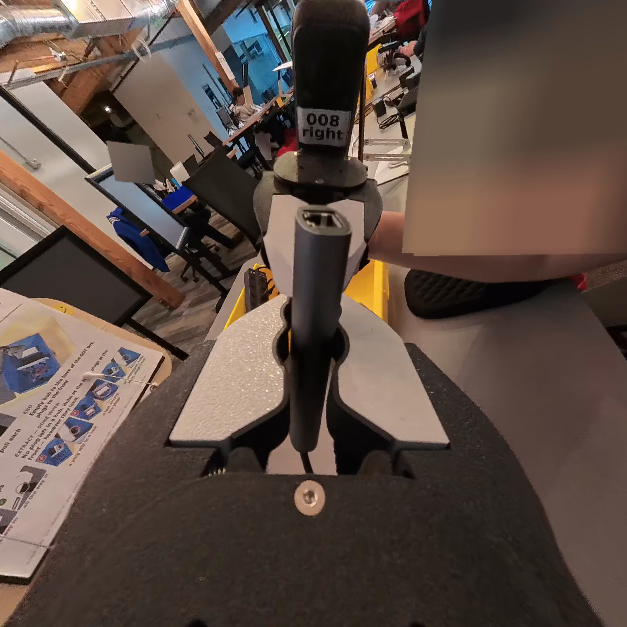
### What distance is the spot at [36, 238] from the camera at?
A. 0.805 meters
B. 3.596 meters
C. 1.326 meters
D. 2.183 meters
B.

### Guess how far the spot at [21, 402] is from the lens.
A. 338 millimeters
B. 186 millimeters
A.

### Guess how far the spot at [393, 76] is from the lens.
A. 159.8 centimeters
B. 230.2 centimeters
A.

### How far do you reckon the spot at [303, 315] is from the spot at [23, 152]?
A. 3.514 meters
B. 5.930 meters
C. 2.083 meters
B.

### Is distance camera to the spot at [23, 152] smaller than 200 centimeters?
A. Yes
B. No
B.

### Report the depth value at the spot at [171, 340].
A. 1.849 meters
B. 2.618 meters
B.

